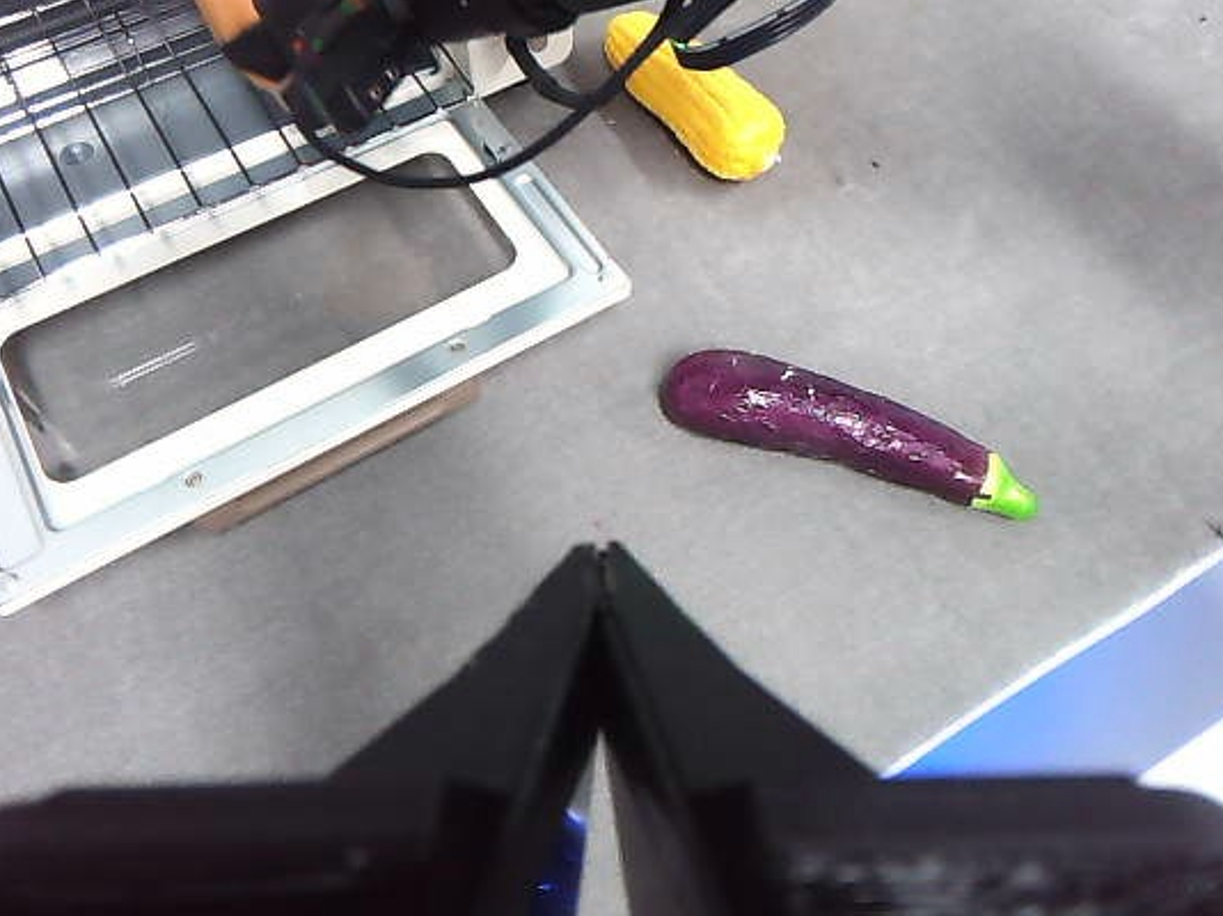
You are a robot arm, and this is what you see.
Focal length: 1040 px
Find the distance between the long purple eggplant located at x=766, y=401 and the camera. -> The long purple eggplant located at x=766, y=401 sits about 46.3 cm away.
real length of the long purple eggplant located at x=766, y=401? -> Roughly 15.6 cm.
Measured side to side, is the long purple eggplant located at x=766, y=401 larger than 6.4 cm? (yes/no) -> No.
